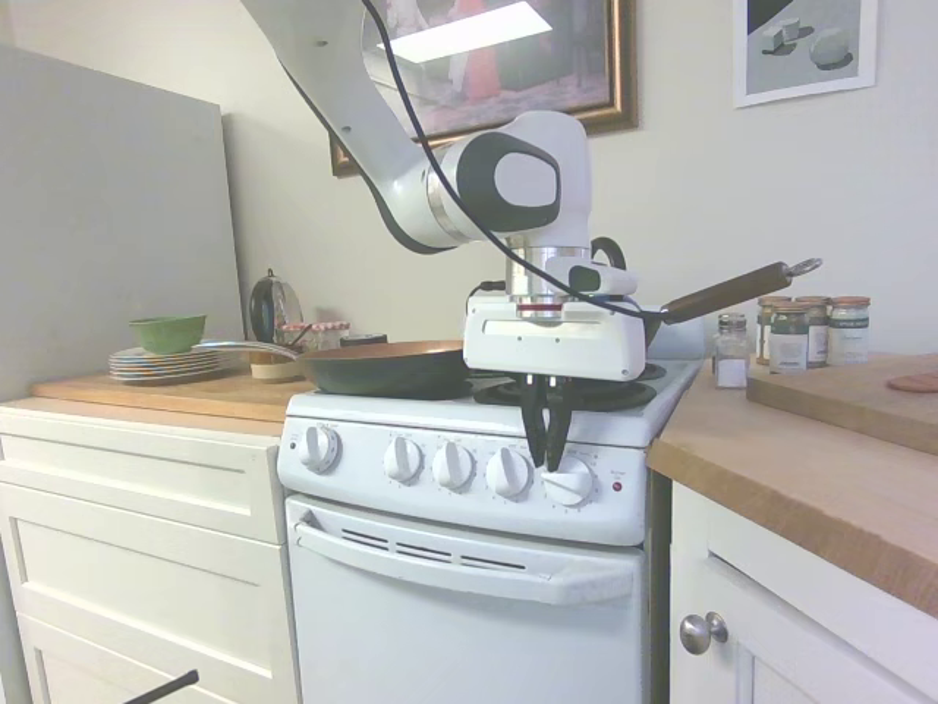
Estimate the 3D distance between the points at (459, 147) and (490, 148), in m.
0.028
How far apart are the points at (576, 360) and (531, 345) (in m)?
0.053
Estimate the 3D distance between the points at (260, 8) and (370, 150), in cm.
15.0
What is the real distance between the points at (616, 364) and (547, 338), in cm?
7.7
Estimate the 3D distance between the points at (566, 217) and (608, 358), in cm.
13.8
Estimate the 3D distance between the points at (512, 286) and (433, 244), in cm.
8.8
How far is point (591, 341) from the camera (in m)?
0.544
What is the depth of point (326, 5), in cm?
41.2
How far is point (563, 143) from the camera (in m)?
0.540
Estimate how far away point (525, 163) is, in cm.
49.3
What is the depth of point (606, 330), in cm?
53.4
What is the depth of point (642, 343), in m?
0.535
